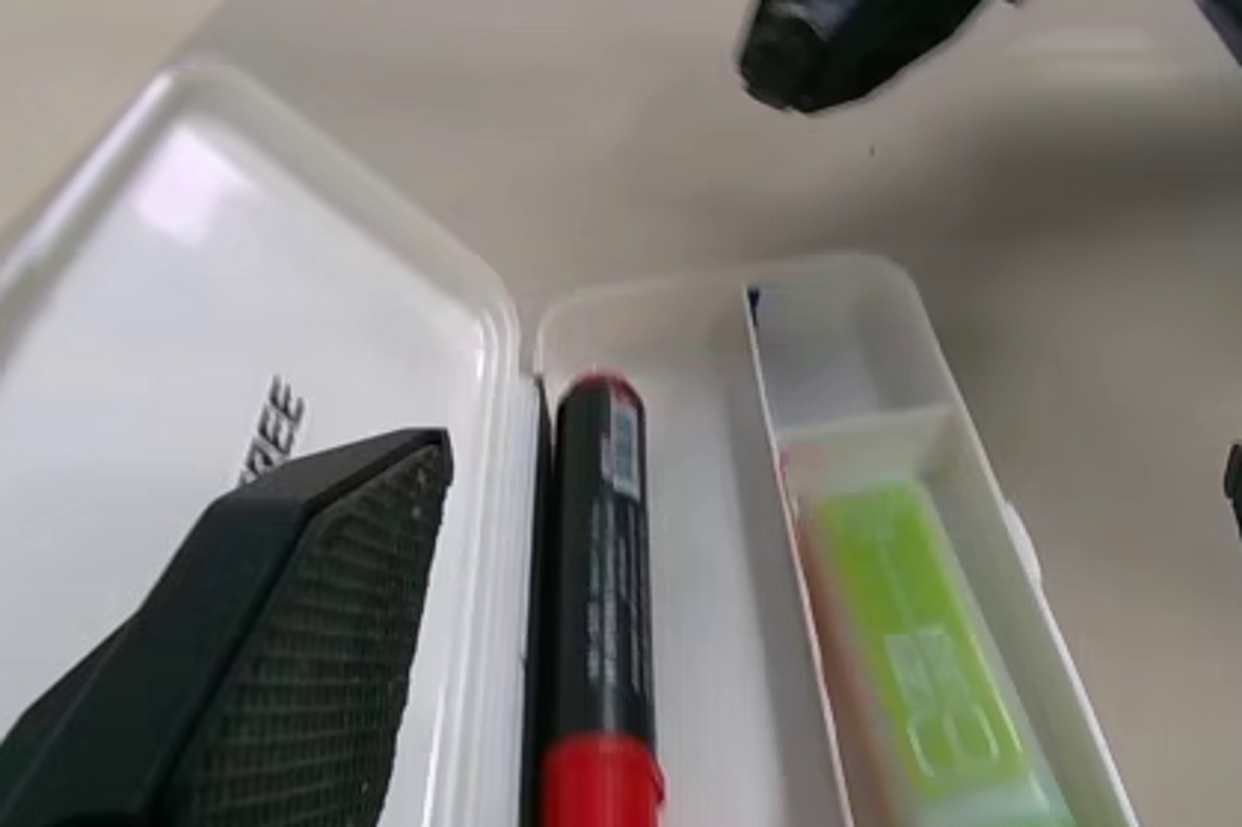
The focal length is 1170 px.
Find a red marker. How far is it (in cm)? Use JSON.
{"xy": [603, 789], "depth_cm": 17.2}
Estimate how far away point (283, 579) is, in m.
0.070
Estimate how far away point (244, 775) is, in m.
0.064
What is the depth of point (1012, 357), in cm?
26.9
